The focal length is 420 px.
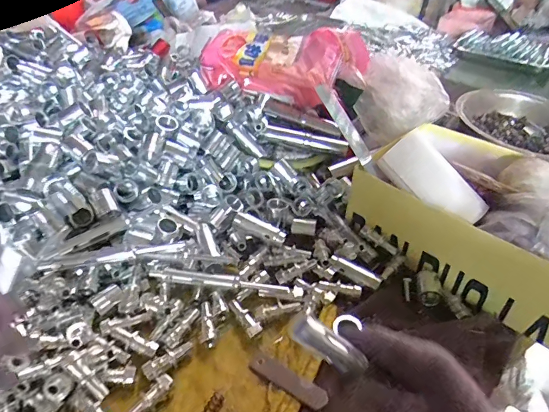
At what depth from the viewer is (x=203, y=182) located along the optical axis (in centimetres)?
57.8

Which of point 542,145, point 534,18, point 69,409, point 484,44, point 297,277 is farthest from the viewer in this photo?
point 534,18

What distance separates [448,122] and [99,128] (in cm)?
57.5

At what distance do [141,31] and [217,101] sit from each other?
0.519 m

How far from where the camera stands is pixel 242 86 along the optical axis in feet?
2.214

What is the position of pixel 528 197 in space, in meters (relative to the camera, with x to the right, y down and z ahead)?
(0.276, -0.010, 0.451)

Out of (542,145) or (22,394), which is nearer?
(22,394)

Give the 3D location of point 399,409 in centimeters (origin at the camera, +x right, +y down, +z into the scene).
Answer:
(7.9, 12.9, 26.2)

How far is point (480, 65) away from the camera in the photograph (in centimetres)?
111.8

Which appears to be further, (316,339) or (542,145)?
(542,145)

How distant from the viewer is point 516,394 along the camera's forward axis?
73.2 cm

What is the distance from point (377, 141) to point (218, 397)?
16.10 inches

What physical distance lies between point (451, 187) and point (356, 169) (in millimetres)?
117

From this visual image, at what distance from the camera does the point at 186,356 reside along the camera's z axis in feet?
1.397

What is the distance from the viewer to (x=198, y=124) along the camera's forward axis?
587 mm

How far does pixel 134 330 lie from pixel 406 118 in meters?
0.464

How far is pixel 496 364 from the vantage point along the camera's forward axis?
40.6 centimetres

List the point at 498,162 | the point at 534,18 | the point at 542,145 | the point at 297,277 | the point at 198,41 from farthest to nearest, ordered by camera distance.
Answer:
the point at 534,18
the point at 198,41
the point at 542,145
the point at 498,162
the point at 297,277

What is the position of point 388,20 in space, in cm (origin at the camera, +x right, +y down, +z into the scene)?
(35.7, -58.3, 130.3)

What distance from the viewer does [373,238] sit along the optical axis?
54.2 cm

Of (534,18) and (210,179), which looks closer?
(210,179)

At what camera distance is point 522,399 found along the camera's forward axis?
2.379ft

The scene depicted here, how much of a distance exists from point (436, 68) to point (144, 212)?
855 millimetres
